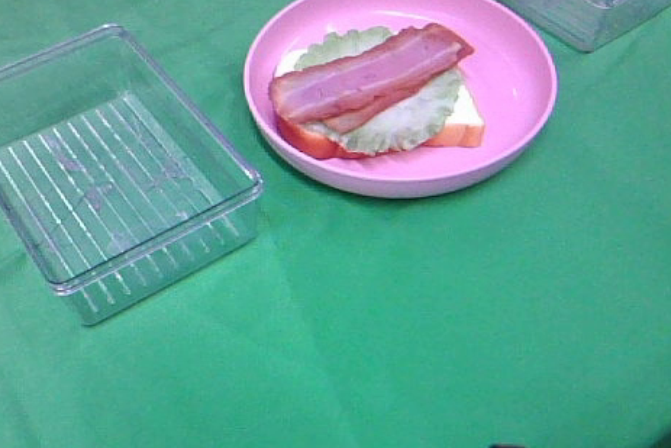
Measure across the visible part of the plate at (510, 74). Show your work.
Real size ≈ 20.3 cm
Edges: (247, 97), (554, 97)
Size in pixels = 554 - 247 = 307 px
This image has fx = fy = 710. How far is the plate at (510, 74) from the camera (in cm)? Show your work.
Depth = focal length * real size / size in pixels = 710 * 20.3 / 307 = 46.9 cm
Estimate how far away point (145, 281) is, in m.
0.413
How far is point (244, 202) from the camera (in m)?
0.410
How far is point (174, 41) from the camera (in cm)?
56.4
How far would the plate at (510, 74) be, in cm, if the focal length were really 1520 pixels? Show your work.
Depth = focal length * real size / size in pixels = 1520 * 20.3 / 307 = 100.5 cm
